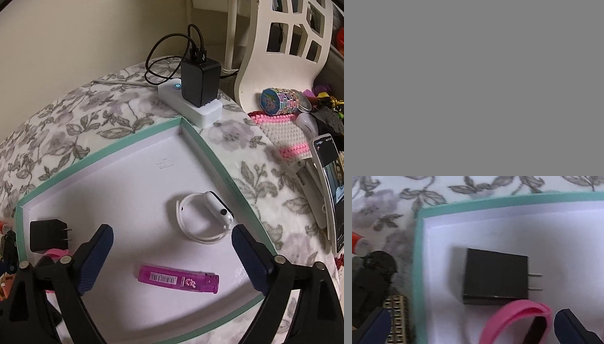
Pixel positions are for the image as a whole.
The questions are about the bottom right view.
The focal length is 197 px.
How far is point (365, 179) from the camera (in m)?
0.240
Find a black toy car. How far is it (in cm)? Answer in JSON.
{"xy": [368, 282], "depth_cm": 15.5}
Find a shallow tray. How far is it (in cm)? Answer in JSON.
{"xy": [532, 203], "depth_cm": 18.7}
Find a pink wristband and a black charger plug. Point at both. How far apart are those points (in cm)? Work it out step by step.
Pink wristband: at (514, 336), depth ≈ 15.3 cm
Black charger plug: at (494, 276), depth ≈ 14.8 cm
Gap across the image ≈ 5.6 cm
Depth gap = 15.3 − 14.8 = 0.5 cm
Distance = √(gap across the image² + depth gap²) = √(5.6² + 0.5²) = 5.6 cm
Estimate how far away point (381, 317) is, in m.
0.092
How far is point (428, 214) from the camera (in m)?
0.181
